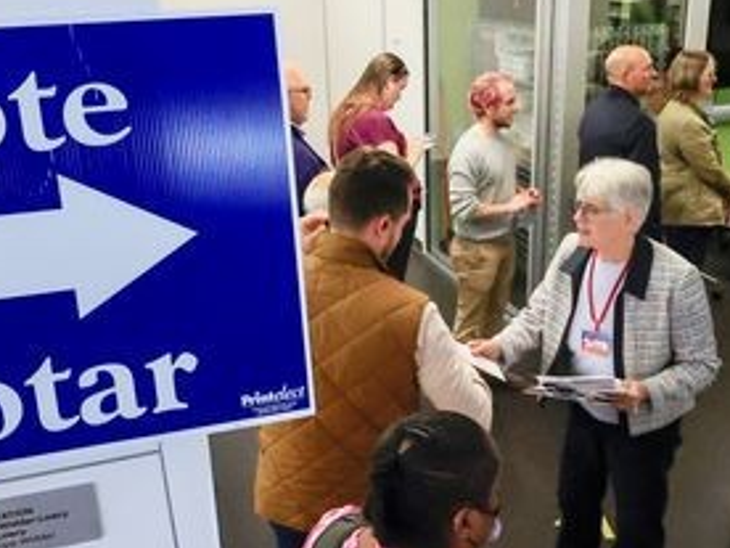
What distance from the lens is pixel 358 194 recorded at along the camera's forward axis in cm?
200

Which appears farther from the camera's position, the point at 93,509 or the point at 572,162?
the point at 572,162

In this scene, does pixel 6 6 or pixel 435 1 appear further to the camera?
pixel 435 1

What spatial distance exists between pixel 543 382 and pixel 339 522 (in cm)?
108

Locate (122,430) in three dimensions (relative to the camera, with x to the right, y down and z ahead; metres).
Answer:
(-0.29, 0.19, 1.14)

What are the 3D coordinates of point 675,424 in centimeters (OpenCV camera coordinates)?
(87, 42, 249)

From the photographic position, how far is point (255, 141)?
1.09 metres

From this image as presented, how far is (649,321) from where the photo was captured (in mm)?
2334

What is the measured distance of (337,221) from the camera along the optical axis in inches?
80.3

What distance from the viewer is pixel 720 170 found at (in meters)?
4.61

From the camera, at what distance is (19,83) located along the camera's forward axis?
1003mm

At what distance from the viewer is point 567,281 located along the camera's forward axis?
2.49 m

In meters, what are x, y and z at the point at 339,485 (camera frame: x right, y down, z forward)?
(-0.06, 0.49, 2.09)

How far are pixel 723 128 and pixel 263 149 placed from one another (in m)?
6.18

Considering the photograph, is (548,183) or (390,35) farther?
(390,35)

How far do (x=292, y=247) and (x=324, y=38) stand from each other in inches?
285

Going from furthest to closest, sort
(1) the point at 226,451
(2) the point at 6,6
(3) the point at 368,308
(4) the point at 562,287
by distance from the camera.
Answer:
(1) the point at 226,451
(4) the point at 562,287
(3) the point at 368,308
(2) the point at 6,6

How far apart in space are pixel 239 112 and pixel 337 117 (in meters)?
3.41

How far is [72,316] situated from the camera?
1.08 m

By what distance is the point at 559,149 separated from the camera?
468cm

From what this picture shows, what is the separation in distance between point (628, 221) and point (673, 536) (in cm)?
156

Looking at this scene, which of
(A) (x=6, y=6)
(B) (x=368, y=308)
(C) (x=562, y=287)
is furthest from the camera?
(C) (x=562, y=287)

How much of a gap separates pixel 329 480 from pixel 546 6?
3211mm
